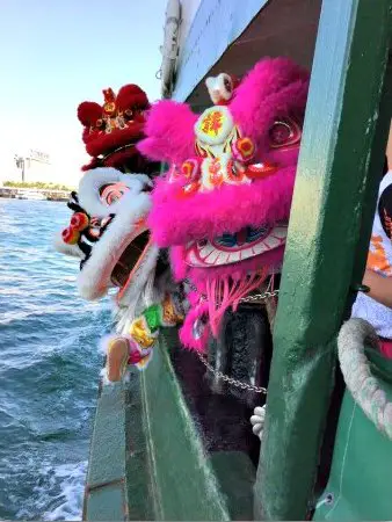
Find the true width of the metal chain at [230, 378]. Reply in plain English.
Edge to edge, the metal chain at [230, 378] spans 0.02 m.
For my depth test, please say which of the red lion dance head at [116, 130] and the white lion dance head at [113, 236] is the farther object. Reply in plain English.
For the red lion dance head at [116, 130] versus the white lion dance head at [113, 236], the deeper object is the red lion dance head.
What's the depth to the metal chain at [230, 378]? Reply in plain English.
The estimated depth of the metal chain at [230, 378] from the camera is 2.34 m.
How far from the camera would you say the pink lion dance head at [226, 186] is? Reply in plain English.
The pink lion dance head at [226, 186] lies at roughly 2.03 m from the camera.
